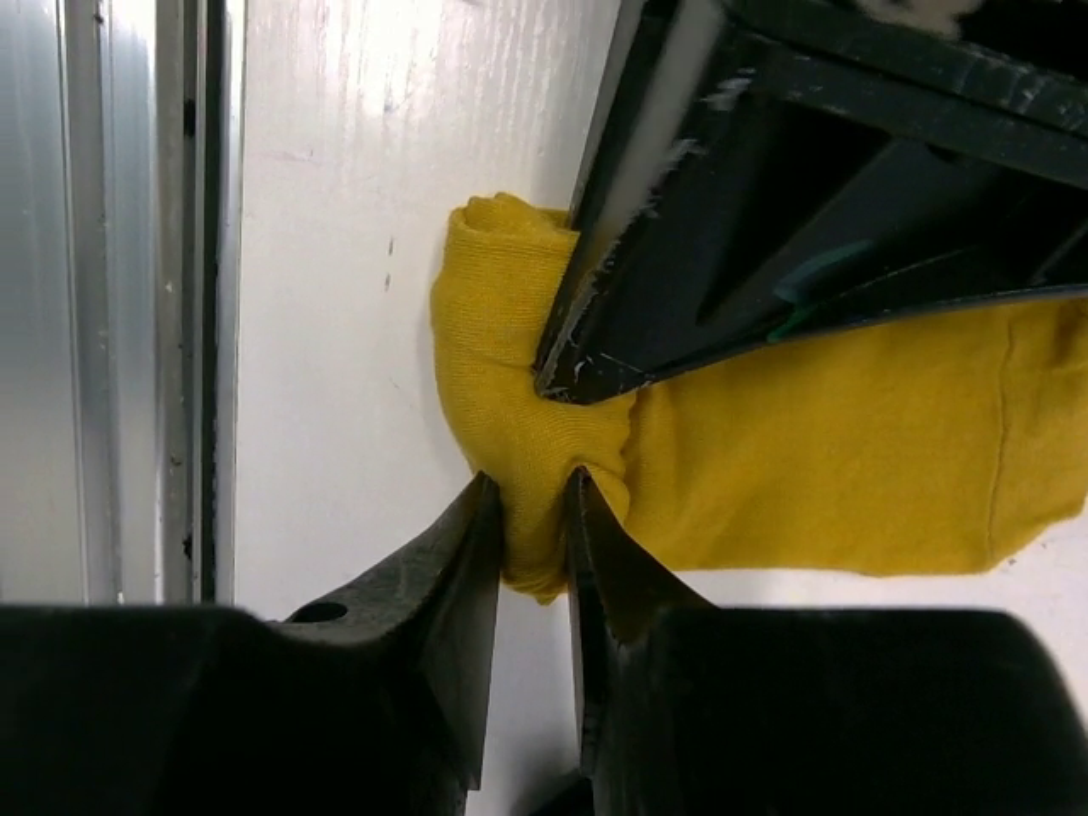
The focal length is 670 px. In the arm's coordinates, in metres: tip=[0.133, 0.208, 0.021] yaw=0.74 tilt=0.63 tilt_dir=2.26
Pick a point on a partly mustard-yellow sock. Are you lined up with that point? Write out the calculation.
Partly mustard-yellow sock: at (915, 446)
Going straight down, the gripper lands at: (533, 487)
Error right in the picture ≈ 0.095 m
Error up in the picture ≈ 0.004 m
Picture right, in the arm's axes = (cos(yaw), sin(yaw)) = (cos(0.74), sin(0.74)) = (0.738, 0.674)
Picture up, in the arm's axes = (-sin(yaw), cos(yaw)) = (-0.674, 0.738)
Move = error right × picture right + error up × picture up = 0.095 × (0.738, 0.674) + 0.004 × (-0.674, 0.738) = (0.067, 0.067) m
Goal = tip + move = (0.133, 0.208) + (0.067, 0.067) = (0.200, 0.275) m
Distance to move = √(0.067² + 0.067²) = 0.095 m
Lined up (within 0.02 m)? 0.095 ≥ 0.02, so no
